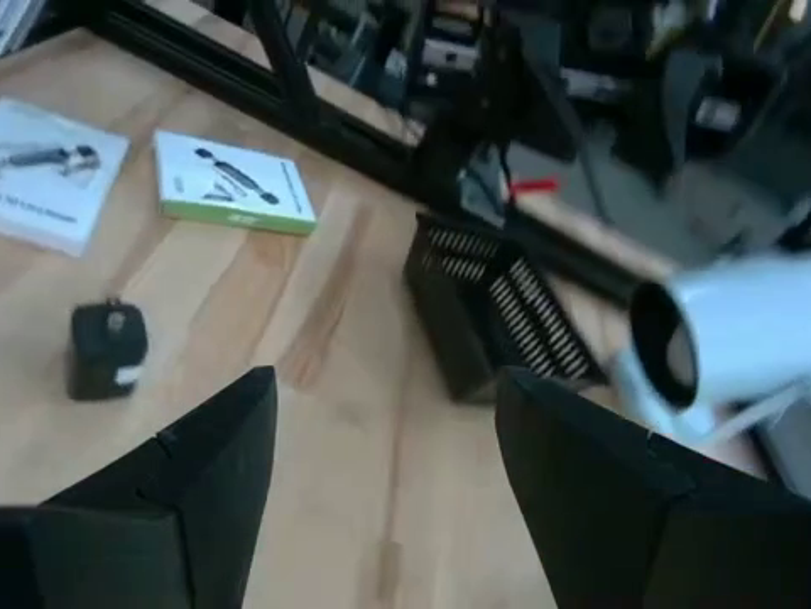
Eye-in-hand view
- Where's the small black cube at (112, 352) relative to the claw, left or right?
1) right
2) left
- 2)
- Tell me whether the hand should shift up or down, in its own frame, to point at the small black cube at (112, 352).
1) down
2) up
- 1)
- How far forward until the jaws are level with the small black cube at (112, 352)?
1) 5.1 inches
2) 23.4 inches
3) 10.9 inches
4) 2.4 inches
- 1)
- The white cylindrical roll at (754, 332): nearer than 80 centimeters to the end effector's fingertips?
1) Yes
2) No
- 1)
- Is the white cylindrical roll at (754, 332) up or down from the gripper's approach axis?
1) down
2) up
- 1)
